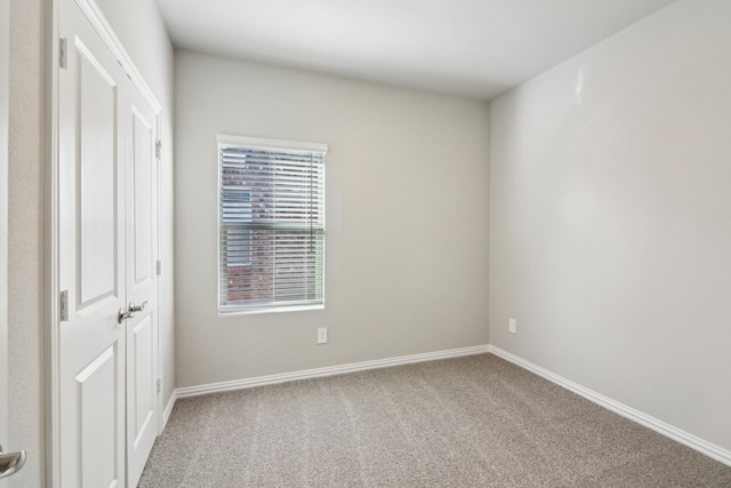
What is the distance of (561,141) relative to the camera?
9.57 feet

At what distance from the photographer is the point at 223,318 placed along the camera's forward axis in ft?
9.18

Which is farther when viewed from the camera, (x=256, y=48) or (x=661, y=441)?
(x=256, y=48)

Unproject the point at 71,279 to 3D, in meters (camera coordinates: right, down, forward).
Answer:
(-0.94, 0.11, 1.10)

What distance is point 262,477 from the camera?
71.7 inches

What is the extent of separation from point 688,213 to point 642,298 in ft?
2.00

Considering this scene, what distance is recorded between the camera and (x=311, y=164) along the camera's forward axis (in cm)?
304

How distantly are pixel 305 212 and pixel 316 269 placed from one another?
1.70 ft

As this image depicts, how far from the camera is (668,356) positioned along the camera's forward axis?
2.20 meters

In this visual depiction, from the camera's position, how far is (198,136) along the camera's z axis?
271 cm

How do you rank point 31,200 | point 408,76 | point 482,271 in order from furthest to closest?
point 482,271 > point 408,76 > point 31,200

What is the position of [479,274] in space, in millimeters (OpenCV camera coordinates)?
(1216, 330, 3701)

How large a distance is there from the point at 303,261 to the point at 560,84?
8.73ft

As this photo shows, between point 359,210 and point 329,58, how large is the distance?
128 centimetres

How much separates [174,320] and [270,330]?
0.73 metres

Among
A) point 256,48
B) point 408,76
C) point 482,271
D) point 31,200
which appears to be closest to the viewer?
point 31,200

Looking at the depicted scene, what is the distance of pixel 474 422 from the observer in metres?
2.34

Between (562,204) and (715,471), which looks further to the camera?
(562,204)

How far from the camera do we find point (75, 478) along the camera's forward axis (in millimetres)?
1136

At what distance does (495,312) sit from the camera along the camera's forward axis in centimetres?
367

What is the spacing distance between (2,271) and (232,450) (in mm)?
1789

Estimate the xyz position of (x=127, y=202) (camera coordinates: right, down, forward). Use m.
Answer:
(-1.10, -0.19, 1.59)
